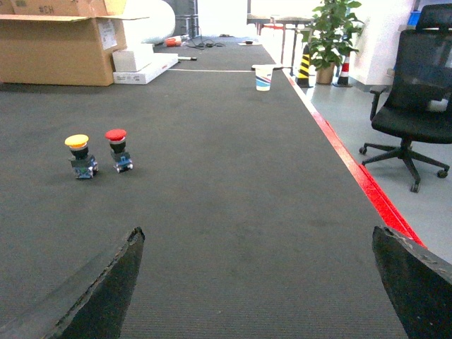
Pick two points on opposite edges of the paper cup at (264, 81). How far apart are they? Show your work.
Real size ≈ 9.0 cm
Edges: (264, 66), (264, 90)
Size in pixels = 90 - 66 = 24 px
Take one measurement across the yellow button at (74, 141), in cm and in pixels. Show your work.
Real size ≈ 3.9 cm
Edges: (65, 141), (87, 141)
Size in pixels = 87 - 65 = 22 px
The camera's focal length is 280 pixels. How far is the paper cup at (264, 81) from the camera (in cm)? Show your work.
Depth = focal length · real size / size in pixels = 280 · 9.0 / 24 = 105.0 cm
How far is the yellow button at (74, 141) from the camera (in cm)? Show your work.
Depth = focal length · real size / size in pixels = 280 · 3.9 / 22 = 49.6 cm
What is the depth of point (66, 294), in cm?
6.7
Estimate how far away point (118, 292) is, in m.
0.081
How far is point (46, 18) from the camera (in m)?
0.955
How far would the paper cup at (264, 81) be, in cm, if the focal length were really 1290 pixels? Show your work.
Depth = focal length · real size / size in pixels = 1290 · 9.0 / 24 = 483.8 cm
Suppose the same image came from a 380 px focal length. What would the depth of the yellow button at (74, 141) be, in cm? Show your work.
Depth = focal length · real size / size in pixels = 380 · 3.9 / 22 = 67.4 cm
